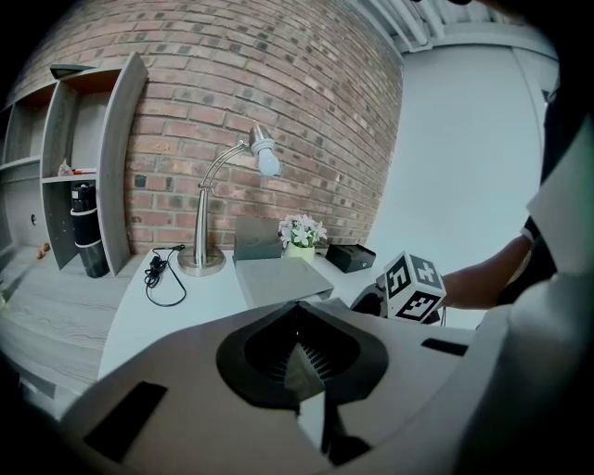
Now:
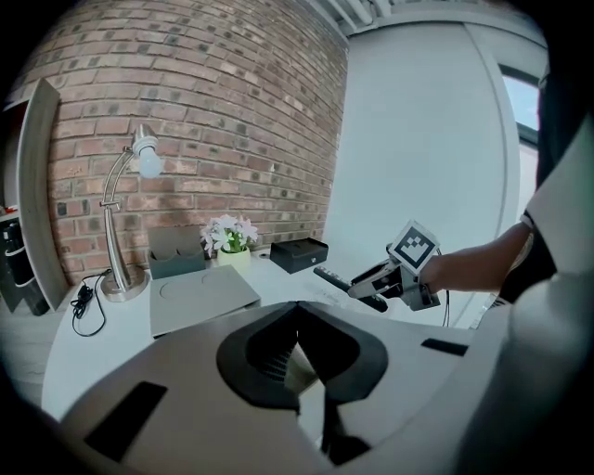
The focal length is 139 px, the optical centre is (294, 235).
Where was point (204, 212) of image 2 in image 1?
[280, 209]
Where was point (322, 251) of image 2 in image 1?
[369, 258]
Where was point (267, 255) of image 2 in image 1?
[323, 254]
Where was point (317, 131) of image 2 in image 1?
[376, 147]
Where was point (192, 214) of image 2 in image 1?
[271, 209]
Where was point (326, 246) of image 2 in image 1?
[373, 253]
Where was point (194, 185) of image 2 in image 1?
[277, 184]
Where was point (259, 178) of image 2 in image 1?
[326, 186]
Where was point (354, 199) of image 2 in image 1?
[400, 215]
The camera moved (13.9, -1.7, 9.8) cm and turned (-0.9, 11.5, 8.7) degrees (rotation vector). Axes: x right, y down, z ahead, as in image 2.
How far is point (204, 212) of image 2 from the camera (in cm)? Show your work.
Same point in image 1: (280, 209)
Lens distortion: too large to triangulate
Depth ≈ 46.1 cm
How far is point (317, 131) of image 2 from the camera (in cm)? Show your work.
Same point in image 1: (376, 147)
Lens distortion: too large to triangulate
Depth ≈ 71.7 cm
